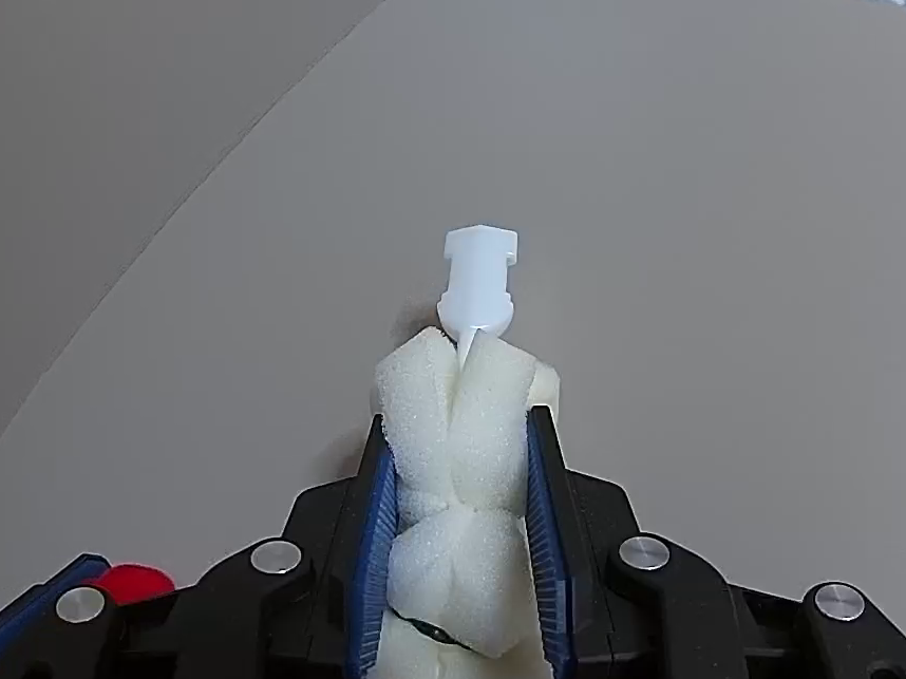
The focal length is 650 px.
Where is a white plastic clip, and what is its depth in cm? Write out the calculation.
Pixel: (480, 280)
Opposite edges: (446, 288), (509, 292)
Span in the image = √((509 - 446)² + (292 - 288)²) = 63 px
Physical span ≈ 1.5 cm
Depth = focal length × physical span / span in the image = 650 × 1.5 / 63 = 15.5 cm
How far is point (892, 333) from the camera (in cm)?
12.5
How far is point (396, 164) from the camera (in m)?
0.23
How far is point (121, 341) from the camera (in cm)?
25.3
